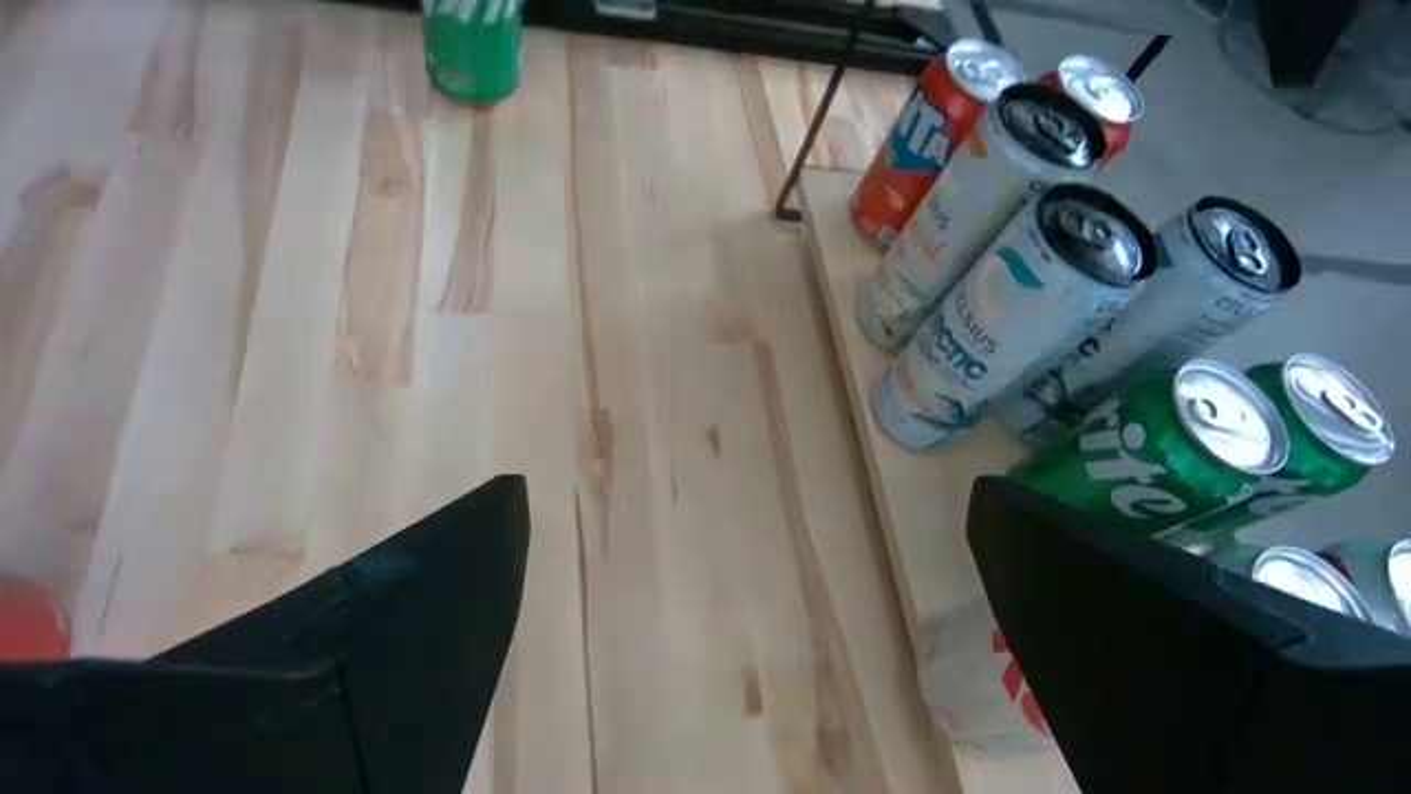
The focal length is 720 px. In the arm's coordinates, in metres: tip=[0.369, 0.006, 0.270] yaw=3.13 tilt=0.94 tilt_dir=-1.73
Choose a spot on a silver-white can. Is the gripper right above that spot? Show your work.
Silver-white can: at (1030, 146)
Where the gripper would land: (612, 739)
Offset right in the image ≈ 0.151 m
Offset up in the image ≈ 0.216 m
Image right, in the arm's axes = (cos(yaw), sin(yaw)) = (cos(3.13), sin(3.13)) = (-1.000, 0.012)
Image up, in the arm's axes = (-sin(yaw), cos(yaw)) = (-0.012, -1.000)
Move = offset right * image right + offset up * image up = 0.151 * (-1.000, 0.012) + 0.216 * (-0.012, -1.000) = (-0.154, -0.214) m
New position = tip + move = (0.369, 0.006) + (-0.154, -0.214) = (0.215, -0.208) m
Distance to move = sqrt((-0.154)^2 + (-0.214)^2) = 0.264 m
Lined up (within 0.02 m)? 0.264 >= 0.02, so no
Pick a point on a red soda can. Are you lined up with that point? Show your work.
Red soda can: at (977, 69)
Where the gripper would land: (612, 739)
Offset right in the image ≈ 0.160 m
Offset up in the image ≈ 0.311 m
Image right, in the arm's axes = (cos(yaw), sin(yaw)) = (cos(3.13), sin(3.13)) = (-1.000, 0.012)
Image up, in the arm's axes = (-sin(yaw), cos(yaw)) = (-0.012, -1.000)
Move = offset right * image right + offset up * image up = 0.160 * (-1.000, 0.012) + 0.311 * (-0.012, -1.000) = (-0.164, -0.309) m
New position = tip + move = (0.369, 0.006) + (-0.164, -0.309) = (0.205, -0.303) m
Distance to move = sqrt((-0.164)^2 + (-0.309)^2) = 0.350 m
Lined up (within 0.02 m)? 0.350 >= 0.02, so no
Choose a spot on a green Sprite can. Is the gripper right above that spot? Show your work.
Green Sprite can: at (1169, 453)
Where the gripper would land: (612, 739)
Offset right in the image ≈ 0.211 m
Offset up in the image ≈ 0.094 m
Image right, in the arm's axes = (cos(yaw), sin(yaw)) = (cos(3.13), sin(3.13)) = (-1.000, 0.012)
Image up, in the arm's axes = (-sin(yaw), cos(yaw)) = (-0.012, -1.000)
Move = offset right * image right + offset up * image up = 0.211 * (-1.000, 0.012) + 0.094 * (-0.012, -1.000) = (-0.212, -0.091) m
New position = tip + move = (0.369, 0.006) + (-0.212, -0.091) = (0.157, -0.085) m
Distance to move = sqrt((-0.212)^2 + (-0.091)^2) = 0.231 m
Lined up (within 0.02 m)? 0.231 >= 0.02, so no
